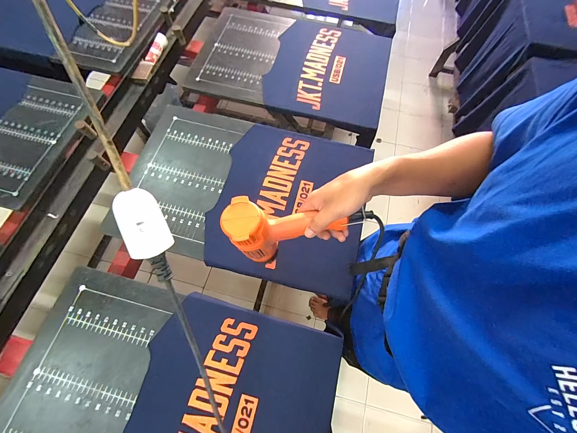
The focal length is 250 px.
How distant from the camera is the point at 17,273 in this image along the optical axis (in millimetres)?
554

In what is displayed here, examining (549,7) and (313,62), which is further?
(549,7)

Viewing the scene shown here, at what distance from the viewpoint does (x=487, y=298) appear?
0.240 meters

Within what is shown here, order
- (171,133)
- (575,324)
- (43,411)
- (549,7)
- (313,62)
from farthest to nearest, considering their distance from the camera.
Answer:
(549,7) > (313,62) > (171,133) > (43,411) > (575,324)

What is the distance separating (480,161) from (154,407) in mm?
695

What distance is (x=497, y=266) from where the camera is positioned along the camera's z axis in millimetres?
237

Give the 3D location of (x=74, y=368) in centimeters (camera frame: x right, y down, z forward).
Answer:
(-41.6, 29.5, 49.4)

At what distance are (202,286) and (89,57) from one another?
3.595 ft

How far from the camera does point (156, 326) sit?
1.713 feet

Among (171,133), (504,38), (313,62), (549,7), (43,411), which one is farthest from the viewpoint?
(504,38)

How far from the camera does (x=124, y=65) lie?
0.851 metres

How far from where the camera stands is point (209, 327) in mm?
521

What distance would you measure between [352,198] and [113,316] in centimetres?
53.9

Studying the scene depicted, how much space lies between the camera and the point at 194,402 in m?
0.478

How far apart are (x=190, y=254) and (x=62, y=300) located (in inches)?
10.67

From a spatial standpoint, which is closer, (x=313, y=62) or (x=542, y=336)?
(x=542, y=336)

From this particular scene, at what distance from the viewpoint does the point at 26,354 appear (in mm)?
517

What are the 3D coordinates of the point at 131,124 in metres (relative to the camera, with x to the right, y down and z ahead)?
(-0.487, -0.285, 0.791)

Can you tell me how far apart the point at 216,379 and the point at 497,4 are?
174.7 centimetres

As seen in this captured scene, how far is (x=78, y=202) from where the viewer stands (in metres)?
0.608

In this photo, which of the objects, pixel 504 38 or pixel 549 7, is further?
pixel 504 38

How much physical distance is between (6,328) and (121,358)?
254 millimetres

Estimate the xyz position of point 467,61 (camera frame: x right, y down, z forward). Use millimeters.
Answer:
(912, -789, 1295)
